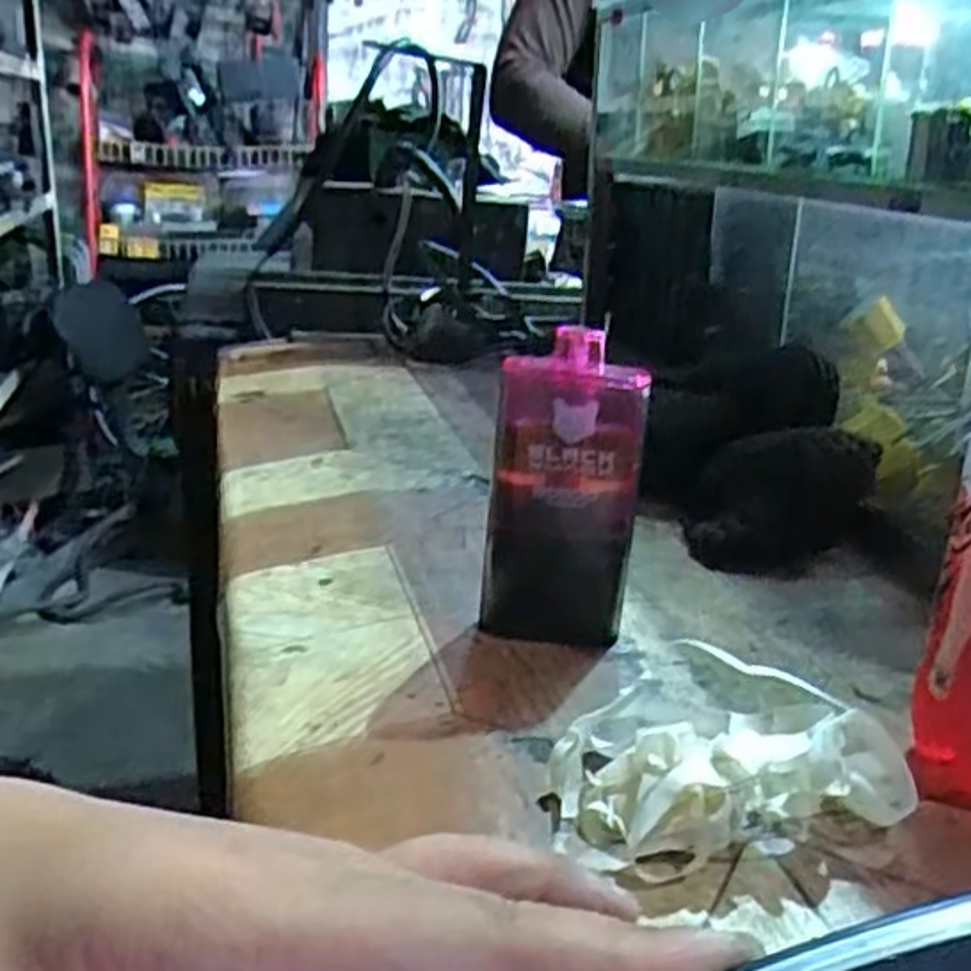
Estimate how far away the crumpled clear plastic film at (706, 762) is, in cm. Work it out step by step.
Endpoints: (542, 808), (881, 723)
Actual size ≈ 8.8 cm
Apparent size = √((881 - 542)² + (808 - 723)²) = 349 px
Focal length ≈ 1020 px
Distance = focal length × actual size / apparent size = 1020 × 8.8 / 349 = 25.7 cm
